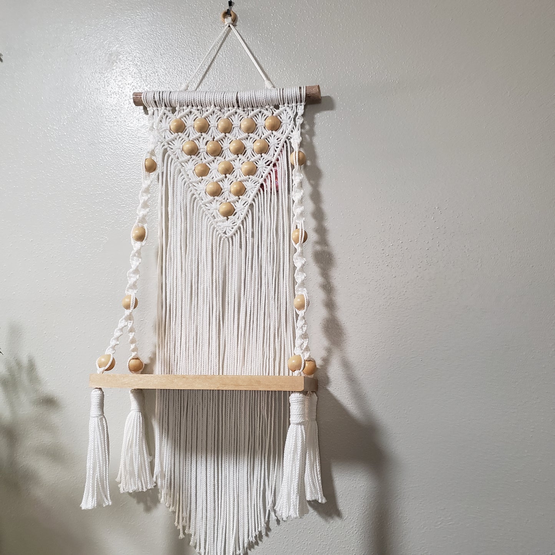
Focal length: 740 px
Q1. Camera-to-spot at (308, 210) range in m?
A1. Roughly 1.24 metres

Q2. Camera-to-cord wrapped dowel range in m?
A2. Roughly 1.22 metres

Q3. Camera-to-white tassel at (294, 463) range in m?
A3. Roughly 1.10 metres

